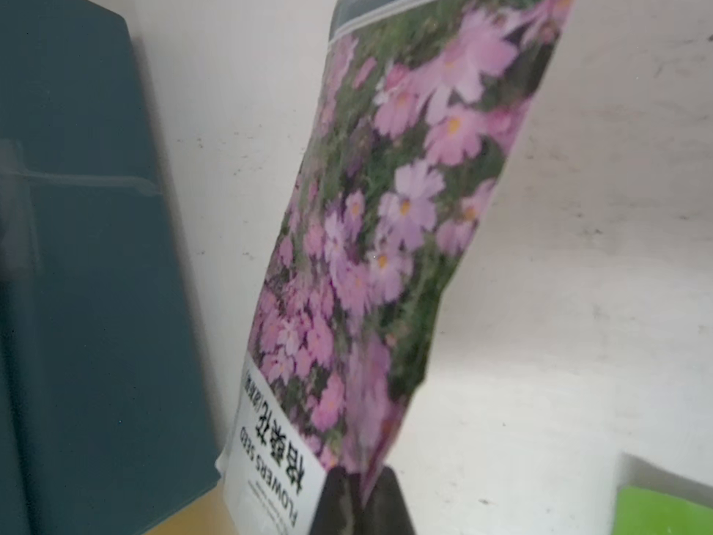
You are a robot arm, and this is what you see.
### Which would the camera see as farther away: the spot at pixel (171,467) or the spot at pixel (558,293)?
The spot at pixel (171,467), it's more distant.

### Can you tell me whether the spot at pixel (26,65) or the spot at pixel (388,502) is closer to the camera?
The spot at pixel (388,502) is closer to the camera.

### How far does the camera sit from the spot at pixel (120,228)?
The spot at pixel (120,228) sits about 0.195 m away.

### What's the depth of the spot at pixel (693,453) in this frame?
0.139 m, roughly.

### Can you tell if the spot at pixel (601,179) is more than 0.08 m away from the camera?
yes

